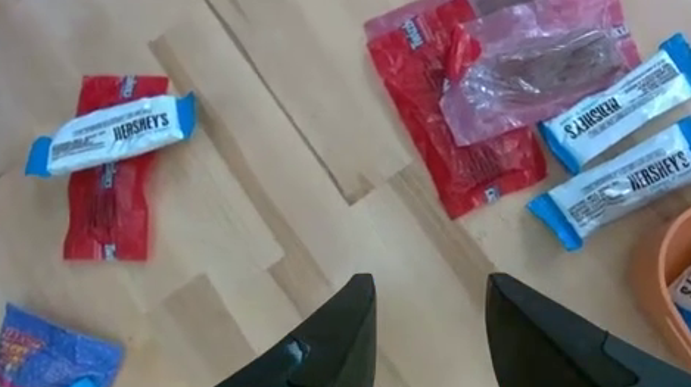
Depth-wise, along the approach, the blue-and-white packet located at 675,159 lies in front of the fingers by 0.134 m.
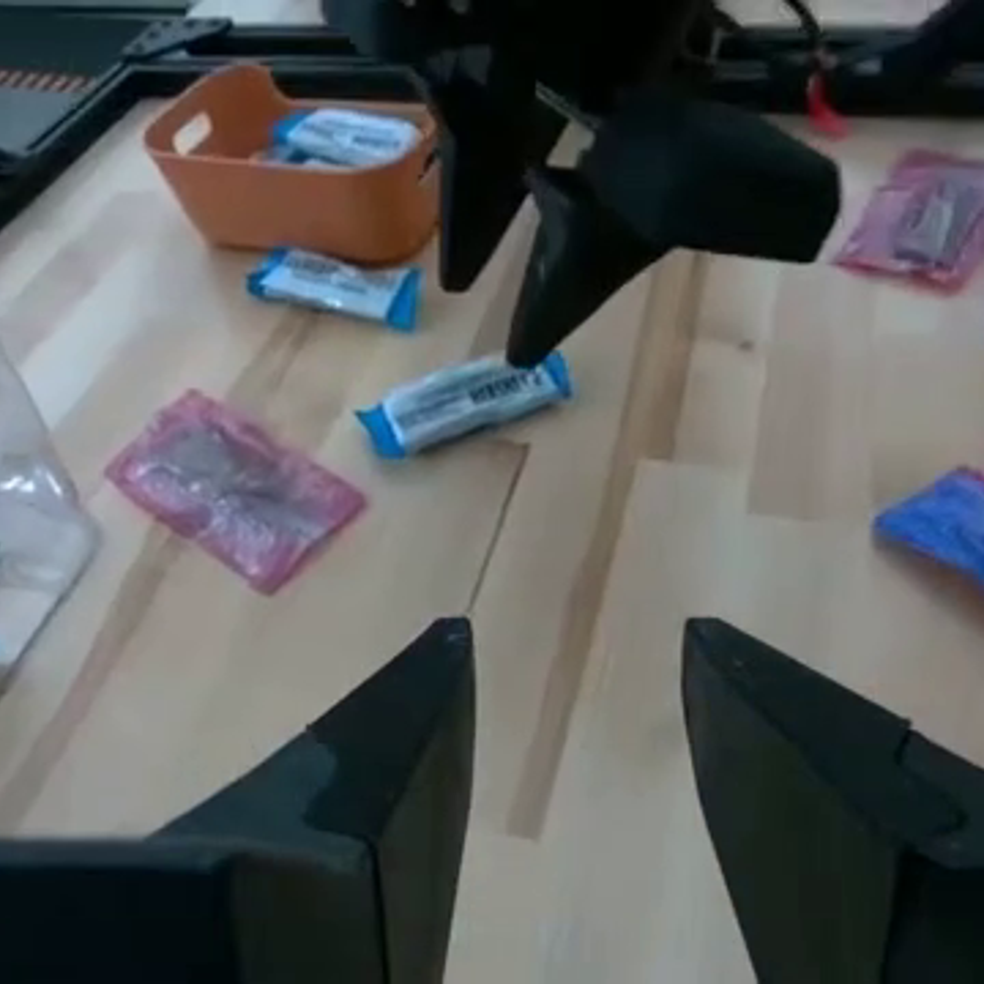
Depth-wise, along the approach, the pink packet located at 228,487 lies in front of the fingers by 0.246 m.
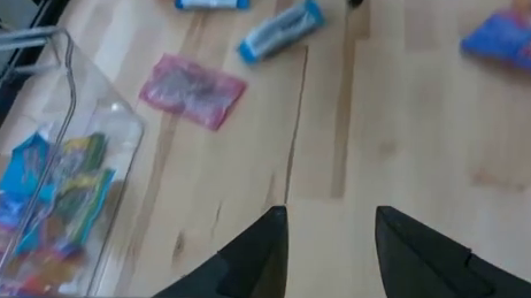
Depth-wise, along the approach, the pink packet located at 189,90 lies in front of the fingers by 0.271 m.
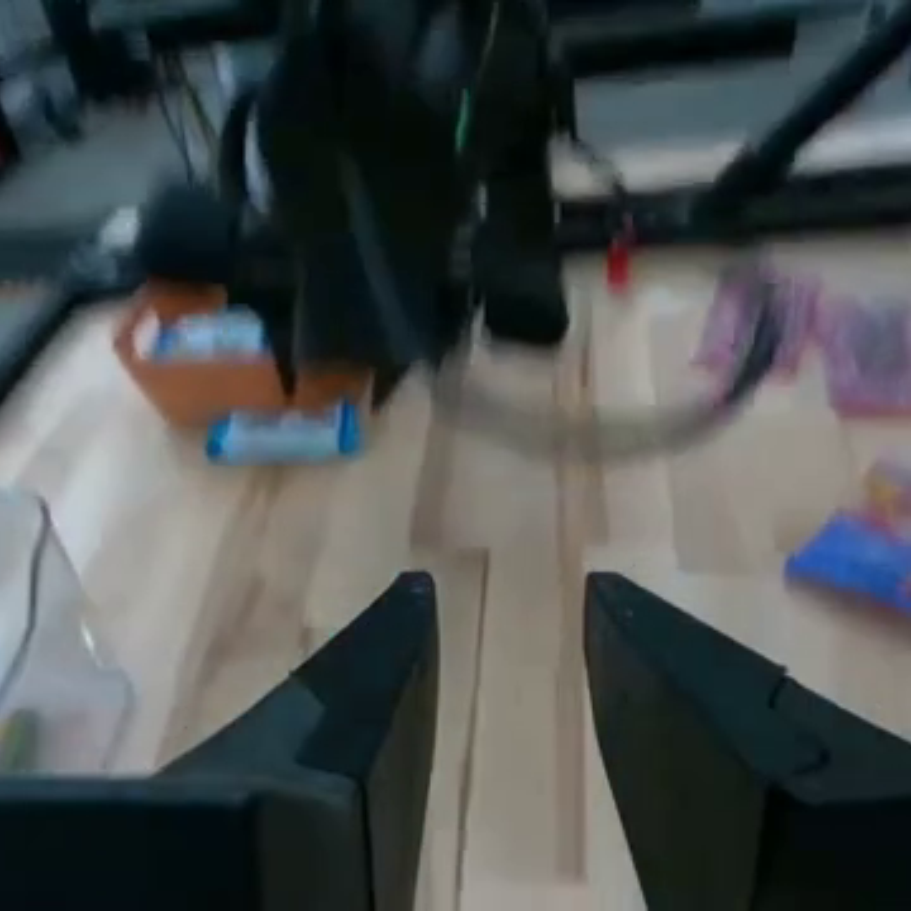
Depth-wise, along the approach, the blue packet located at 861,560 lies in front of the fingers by 0.217 m.
